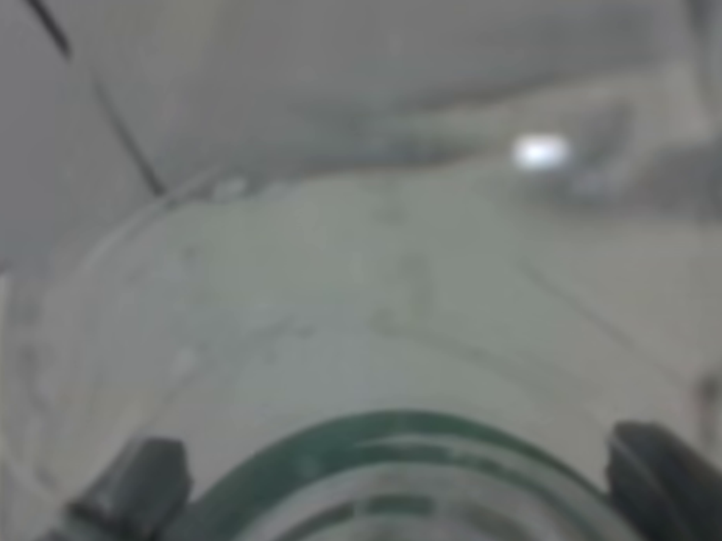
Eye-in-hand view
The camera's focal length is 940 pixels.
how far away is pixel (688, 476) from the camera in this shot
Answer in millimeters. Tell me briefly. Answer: About 105 mm from the camera.
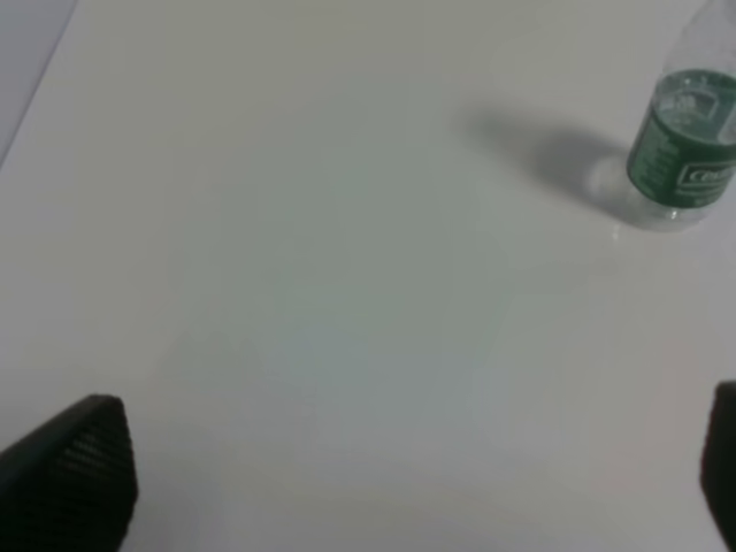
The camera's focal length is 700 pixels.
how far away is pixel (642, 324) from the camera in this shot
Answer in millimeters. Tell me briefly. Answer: About 386 mm from the camera.
